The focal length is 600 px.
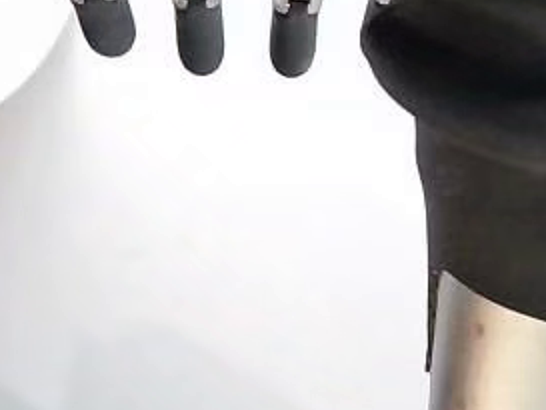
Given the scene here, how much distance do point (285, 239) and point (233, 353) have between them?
0.452 ft

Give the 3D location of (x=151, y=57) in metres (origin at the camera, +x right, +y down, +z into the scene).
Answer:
(-0.149, -0.180, 0.737)

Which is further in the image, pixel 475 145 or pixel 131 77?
pixel 131 77

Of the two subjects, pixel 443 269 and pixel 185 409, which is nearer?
pixel 443 269

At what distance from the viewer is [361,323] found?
65.4 cm

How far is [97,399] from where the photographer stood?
2.119ft

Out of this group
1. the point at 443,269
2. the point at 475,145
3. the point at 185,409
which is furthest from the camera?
the point at 185,409

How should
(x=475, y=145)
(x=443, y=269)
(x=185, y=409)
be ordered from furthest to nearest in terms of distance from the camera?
(x=185, y=409), (x=443, y=269), (x=475, y=145)

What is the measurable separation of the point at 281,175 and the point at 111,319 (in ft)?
0.823

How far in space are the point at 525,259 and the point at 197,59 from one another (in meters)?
0.130

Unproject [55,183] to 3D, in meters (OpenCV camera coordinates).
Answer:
(-0.257, -0.026, 0.708)

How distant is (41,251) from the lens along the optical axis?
689 mm

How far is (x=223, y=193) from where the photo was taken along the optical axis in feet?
2.283

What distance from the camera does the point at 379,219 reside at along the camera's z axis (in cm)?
68.1

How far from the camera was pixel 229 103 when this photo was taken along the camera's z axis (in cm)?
72.0

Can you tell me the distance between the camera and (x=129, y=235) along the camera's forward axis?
69.0cm

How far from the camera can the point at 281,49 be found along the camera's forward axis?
18.2 centimetres

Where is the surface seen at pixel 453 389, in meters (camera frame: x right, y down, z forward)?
(0.035, 0.036, 0.118)

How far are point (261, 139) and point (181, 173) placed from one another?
102 mm

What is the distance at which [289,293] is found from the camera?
0.666 meters

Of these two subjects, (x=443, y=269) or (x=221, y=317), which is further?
(x=221, y=317)

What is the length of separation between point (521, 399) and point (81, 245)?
642 mm

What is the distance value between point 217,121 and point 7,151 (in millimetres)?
254
